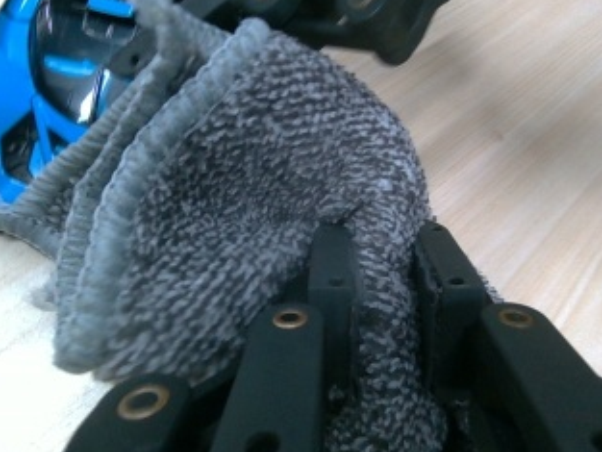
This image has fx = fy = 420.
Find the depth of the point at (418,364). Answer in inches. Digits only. 3.0
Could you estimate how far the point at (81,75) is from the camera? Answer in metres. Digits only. 0.121
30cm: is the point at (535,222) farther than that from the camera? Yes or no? no
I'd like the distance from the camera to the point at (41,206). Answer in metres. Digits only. 0.087
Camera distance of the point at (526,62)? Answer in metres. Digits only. 0.199
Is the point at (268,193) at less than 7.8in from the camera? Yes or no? yes
